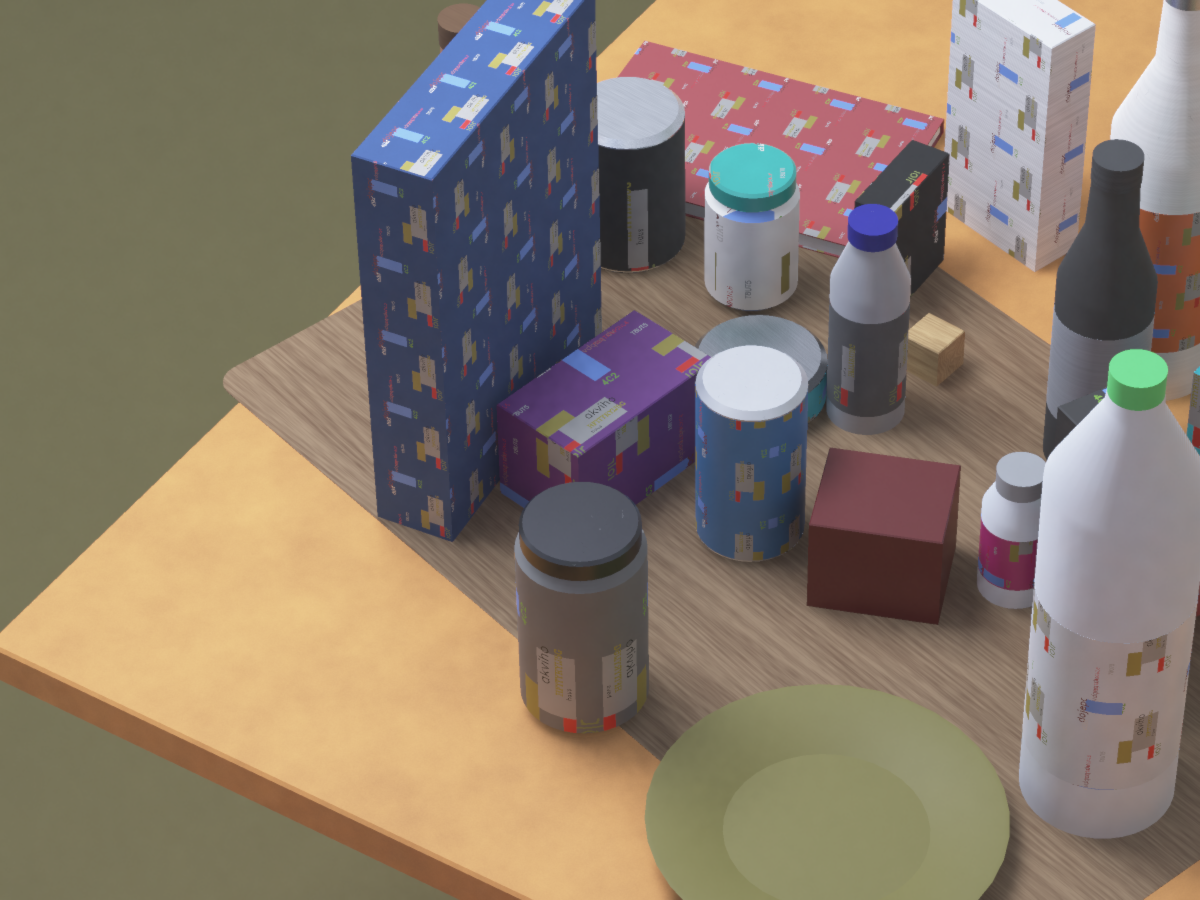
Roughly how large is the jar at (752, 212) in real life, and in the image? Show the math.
Real size ≈ 10.8 cm
Edge pixels: (752, 143), (752, 310)
Size in pixels = 310 − 143 = 167 px
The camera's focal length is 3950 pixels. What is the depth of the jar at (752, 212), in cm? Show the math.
Distance from the camera = focal length × real size ÷ size in pixels = 3950 × 10.8 ÷ 167 = 255.4 cm
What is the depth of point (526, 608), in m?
2.218
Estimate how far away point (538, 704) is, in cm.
226.2
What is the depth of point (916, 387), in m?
2.487
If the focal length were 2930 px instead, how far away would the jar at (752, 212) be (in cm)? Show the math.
Distance from the camera = focal length × real size ÷ size in pixels = 2930 × 10.8 ÷ 167 = 189.5 cm
